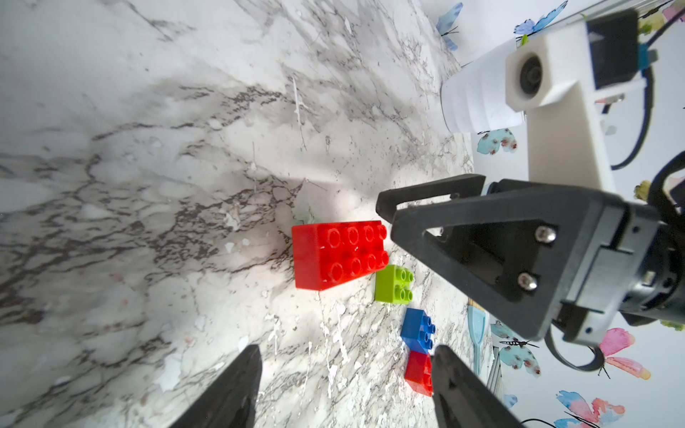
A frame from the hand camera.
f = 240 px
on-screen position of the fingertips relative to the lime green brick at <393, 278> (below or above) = Below
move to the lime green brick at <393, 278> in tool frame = Right by 4.2 cm, down by 5.2 cm, forward by 10.4 cm
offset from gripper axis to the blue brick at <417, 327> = Right by 7.6 cm, down by 12.2 cm
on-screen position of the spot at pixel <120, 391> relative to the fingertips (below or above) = Below
